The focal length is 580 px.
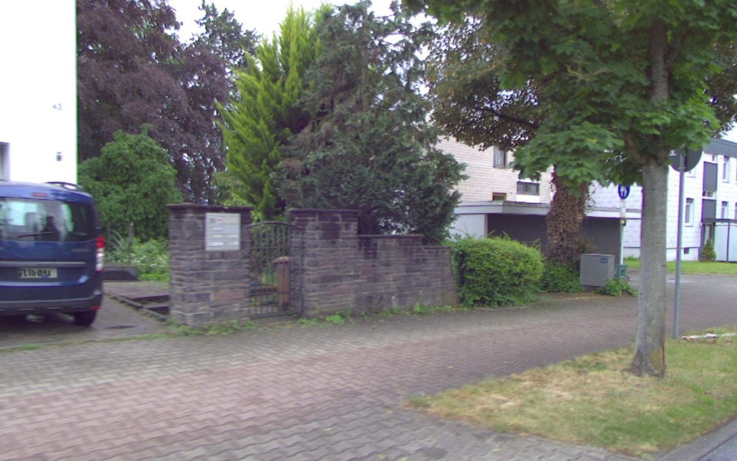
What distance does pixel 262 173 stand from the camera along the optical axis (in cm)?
1386

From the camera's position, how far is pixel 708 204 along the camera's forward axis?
36573 mm

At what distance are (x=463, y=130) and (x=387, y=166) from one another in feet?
29.8

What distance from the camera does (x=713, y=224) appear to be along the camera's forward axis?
38.0 meters

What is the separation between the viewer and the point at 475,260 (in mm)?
11974

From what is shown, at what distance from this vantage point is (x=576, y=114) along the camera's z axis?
577 centimetres

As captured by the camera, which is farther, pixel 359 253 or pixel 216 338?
pixel 359 253

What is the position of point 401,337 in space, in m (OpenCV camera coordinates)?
(0.43, 1.39, 7.77)

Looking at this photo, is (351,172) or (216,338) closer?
(216,338)

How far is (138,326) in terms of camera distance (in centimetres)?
728

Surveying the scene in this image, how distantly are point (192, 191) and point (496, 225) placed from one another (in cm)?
1928

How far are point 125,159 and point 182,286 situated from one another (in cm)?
1016

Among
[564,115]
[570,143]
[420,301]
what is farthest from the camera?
[420,301]

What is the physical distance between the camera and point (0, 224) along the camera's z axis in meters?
8.49

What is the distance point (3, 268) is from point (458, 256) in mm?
8321

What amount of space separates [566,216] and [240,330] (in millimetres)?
12054

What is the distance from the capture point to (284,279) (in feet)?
29.4

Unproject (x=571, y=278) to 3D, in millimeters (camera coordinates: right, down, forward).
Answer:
(6089, 1413, 18132)

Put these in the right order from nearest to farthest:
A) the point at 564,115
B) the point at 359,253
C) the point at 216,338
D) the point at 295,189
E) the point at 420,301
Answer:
the point at 564,115 < the point at 216,338 < the point at 359,253 < the point at 420,301 < the point at 295,189

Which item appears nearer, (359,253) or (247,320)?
(247,320)

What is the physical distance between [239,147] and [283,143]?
4.50 feet

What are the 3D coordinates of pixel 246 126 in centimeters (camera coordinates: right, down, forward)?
(-300, -245, 1391)

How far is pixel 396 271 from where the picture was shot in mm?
10368
